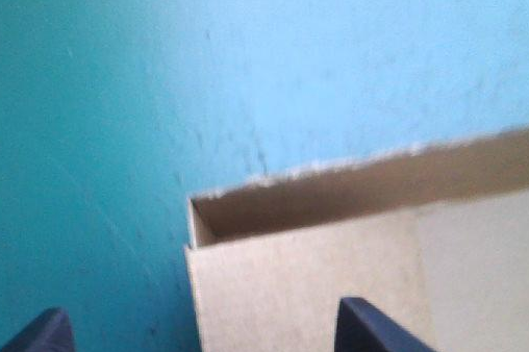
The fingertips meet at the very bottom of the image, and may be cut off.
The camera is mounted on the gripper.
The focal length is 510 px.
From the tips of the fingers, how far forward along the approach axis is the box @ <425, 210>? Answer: about 153 mm
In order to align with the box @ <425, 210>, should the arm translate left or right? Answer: right
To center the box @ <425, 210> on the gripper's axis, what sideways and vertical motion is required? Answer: right: 120 mm, down: 28 mm
